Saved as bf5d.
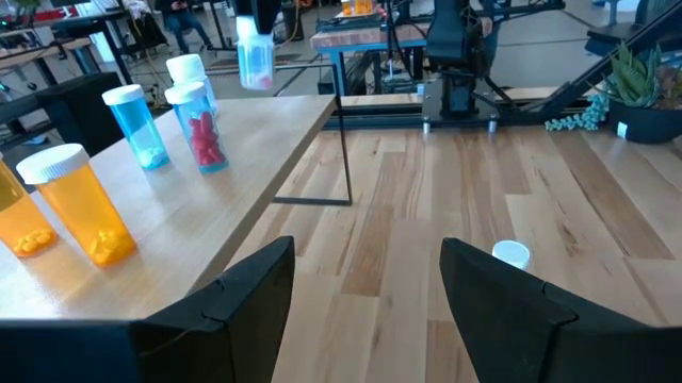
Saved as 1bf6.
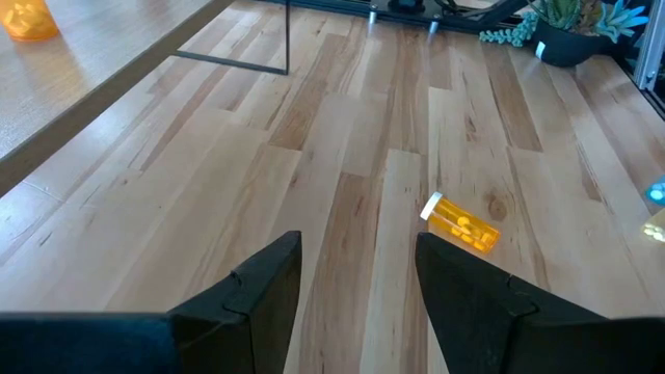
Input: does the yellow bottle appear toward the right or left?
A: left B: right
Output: B
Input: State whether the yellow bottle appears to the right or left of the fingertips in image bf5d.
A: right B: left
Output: B
